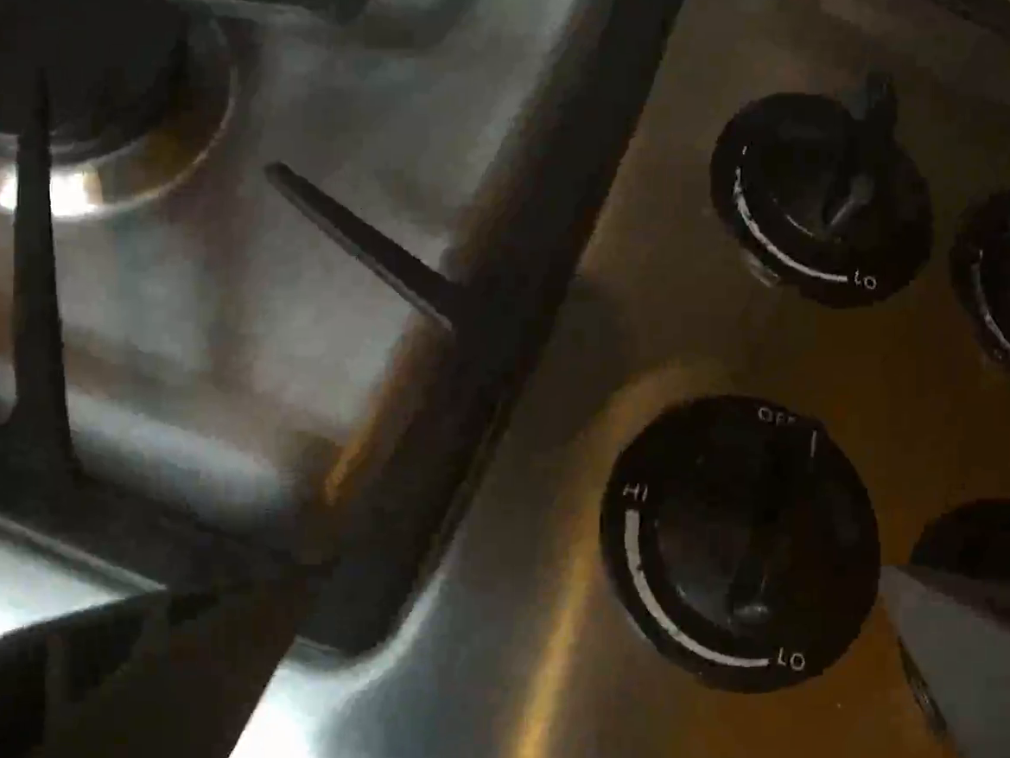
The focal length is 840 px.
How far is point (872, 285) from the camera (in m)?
0.226
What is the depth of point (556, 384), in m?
0.201
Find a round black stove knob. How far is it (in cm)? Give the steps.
Location: (738, 514)
Edges: (647, 428), (838, 657)
Apparent size = sqrt((838 - 647)**2 + (657 - 428)**2) = 298 px
Real size ~ 6.8 cm
Depth = focal length * real size / apparent size = 840 * 6.8 / 298 = 19.2 cm
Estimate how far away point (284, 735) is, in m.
0.161
